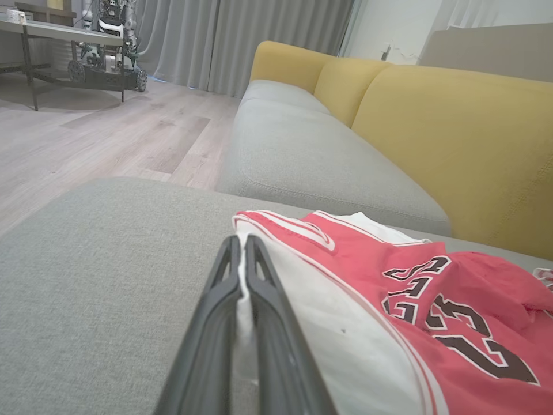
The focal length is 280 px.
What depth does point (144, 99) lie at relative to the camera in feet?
6.93

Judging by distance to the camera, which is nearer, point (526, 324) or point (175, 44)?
point (526, 324)

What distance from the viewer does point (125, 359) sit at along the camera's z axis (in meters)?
0.19

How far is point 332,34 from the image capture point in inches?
113.17

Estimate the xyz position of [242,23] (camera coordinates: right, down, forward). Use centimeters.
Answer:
(-34.5, -188.0, 277.6)

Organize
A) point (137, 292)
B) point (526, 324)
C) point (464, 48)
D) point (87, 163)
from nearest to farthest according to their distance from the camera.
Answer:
point (137, 292) < point (526, 324) < point (87, 163) < point (464, 48)

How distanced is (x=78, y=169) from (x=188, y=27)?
242.4 cm

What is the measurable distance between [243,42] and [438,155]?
8.776ft

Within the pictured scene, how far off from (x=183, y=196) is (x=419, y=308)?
1.030ft

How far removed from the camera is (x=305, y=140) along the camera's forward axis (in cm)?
85.3

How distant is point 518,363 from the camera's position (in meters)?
0.24

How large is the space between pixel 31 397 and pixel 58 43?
3.02 meters

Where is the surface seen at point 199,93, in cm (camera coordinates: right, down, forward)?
(-78.9, -115.6, 273.9)

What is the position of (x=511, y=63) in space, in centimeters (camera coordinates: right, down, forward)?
(78.7, -48.5, 99.4)

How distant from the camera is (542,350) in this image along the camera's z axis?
0.875 feet

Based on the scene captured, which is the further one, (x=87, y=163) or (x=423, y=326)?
(x=87, y=163)

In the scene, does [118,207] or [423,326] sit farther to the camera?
[118,207]

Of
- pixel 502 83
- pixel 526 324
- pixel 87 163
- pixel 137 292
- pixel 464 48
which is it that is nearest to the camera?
pixel 137 292

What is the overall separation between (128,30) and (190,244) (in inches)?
100.35

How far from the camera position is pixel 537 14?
116.7cm

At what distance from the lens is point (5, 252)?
245 millimetres

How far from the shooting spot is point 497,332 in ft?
0.89

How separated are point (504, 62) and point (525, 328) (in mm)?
1098
